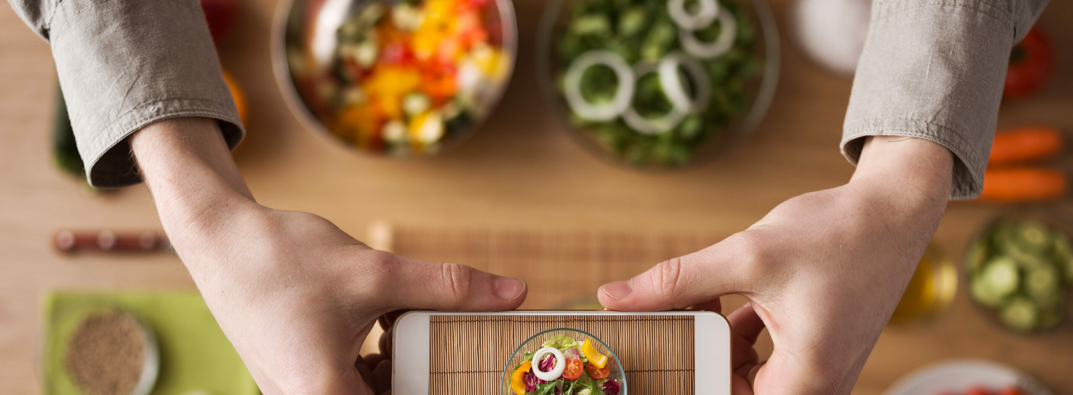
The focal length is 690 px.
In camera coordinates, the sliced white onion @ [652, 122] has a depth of 54.5 centimeters.
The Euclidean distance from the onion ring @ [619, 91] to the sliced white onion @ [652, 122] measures 3.6 centimeters.
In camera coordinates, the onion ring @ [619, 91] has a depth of 54.2 centimeters.
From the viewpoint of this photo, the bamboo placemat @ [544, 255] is 57.1 centimeters away.
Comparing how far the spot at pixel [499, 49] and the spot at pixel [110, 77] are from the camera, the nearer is the spot at pixel [110, 77].
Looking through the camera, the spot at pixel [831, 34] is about 56.3 centimeters away.
